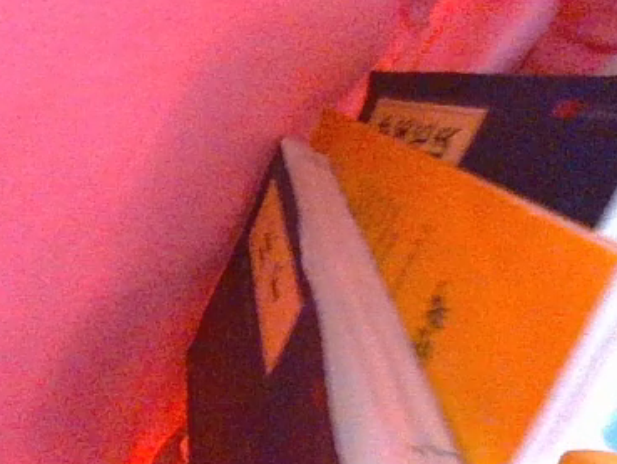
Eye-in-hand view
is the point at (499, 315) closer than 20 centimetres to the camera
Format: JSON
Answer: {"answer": true}
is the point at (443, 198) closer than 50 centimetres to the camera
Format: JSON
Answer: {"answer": true}
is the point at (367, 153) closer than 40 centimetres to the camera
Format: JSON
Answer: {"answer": true}
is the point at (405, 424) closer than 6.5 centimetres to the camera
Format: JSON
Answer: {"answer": false}
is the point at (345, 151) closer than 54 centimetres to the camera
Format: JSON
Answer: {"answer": true}
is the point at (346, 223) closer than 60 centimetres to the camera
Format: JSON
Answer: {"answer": true}
